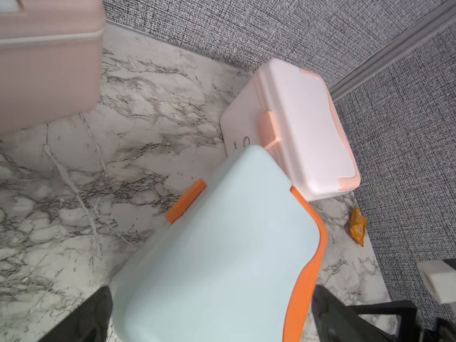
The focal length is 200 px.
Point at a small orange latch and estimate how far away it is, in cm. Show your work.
Location: (180, 206)
Edge pixels: (167, 220), (203, 181)
Apparent size = sqrt((203 - 167)^2 + (220 - 181)^2) = 53 px
Real size: about 5.0 cm
Distance from the camera = focal length * real size / apparent size = 200 * 5.0 / 53 = 18.9 cm
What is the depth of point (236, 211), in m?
0.185
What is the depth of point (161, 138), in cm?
34.5
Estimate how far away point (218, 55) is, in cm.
50.9
